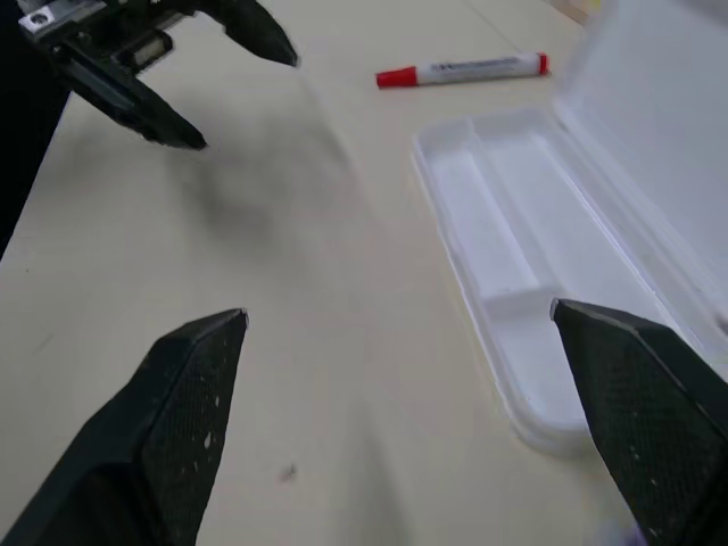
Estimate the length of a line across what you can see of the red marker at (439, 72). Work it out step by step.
True span ≈ 13.6 cm
Opposite edges: (376, 78), (548, 63)
Span in pixels = √((548 − 376)² + (78 − 63)²) = 173 px
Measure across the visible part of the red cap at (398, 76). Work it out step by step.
True span ≈ 3.1 cm
Opposite edges: (376, 78), (415, 76)
Span in pixels = √((415 − 376)² + (78 − 76)²) = 39 px
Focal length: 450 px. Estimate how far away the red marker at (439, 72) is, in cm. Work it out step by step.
Depth = focal length × true span / span in pixels = 450 × 13.6 / 173 = 35.4 cm
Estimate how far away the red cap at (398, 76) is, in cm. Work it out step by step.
Depth = focal length × true span / span in pixels = 450 × 3.1 / 39 = 35.8 cm
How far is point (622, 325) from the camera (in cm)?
7.7
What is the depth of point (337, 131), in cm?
33.1
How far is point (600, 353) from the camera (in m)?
0.084
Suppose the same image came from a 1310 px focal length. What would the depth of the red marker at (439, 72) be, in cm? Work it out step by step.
Depth = focal length × true span / span in pixels = 1310 × 13.6 / 173 = 103.0 cm
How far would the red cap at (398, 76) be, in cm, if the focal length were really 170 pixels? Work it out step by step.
Depth = focal length × true span / span in pixels = 170 × 3.1 / 39 = 13.5 cm
